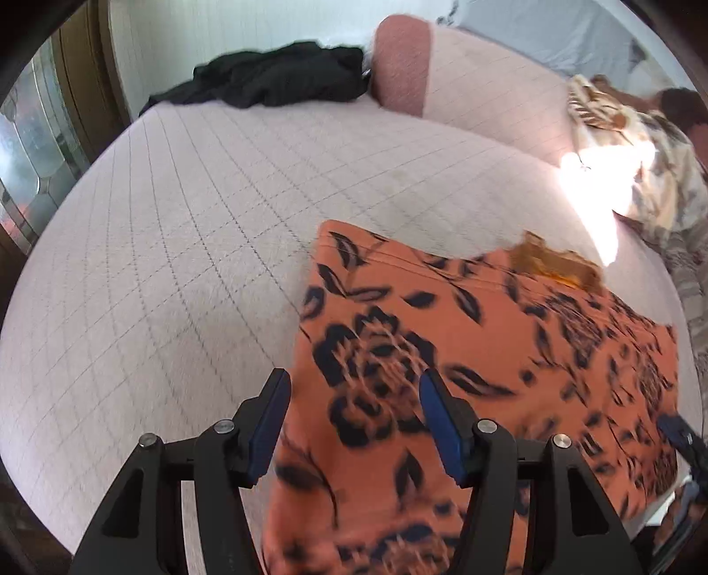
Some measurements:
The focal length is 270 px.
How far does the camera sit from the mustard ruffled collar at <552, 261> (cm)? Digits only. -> 21
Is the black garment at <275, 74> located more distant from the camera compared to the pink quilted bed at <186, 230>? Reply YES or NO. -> YES
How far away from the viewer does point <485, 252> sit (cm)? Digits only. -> 23
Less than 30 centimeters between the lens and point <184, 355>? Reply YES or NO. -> YES
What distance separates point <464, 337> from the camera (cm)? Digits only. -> 15
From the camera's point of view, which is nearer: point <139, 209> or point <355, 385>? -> point <355, 385>
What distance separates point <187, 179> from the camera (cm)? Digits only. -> 24
